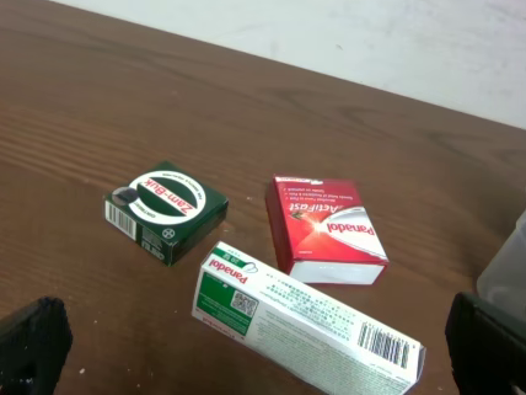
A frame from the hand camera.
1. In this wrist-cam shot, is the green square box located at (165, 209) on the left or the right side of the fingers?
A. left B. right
A
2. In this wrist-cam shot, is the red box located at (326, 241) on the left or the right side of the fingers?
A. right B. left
A
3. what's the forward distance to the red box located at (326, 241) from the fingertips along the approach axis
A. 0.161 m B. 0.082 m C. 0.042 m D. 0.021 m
A
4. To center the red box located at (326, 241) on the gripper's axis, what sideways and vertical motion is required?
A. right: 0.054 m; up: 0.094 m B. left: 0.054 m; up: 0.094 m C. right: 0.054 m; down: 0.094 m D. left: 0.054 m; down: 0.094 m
C
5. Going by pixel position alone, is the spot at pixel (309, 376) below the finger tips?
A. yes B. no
A
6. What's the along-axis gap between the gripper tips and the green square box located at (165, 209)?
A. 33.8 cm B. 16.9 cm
B
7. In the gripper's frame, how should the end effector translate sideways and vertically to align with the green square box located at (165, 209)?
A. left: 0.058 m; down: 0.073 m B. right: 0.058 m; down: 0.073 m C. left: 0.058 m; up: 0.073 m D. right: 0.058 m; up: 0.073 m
A
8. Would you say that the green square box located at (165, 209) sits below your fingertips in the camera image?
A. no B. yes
A
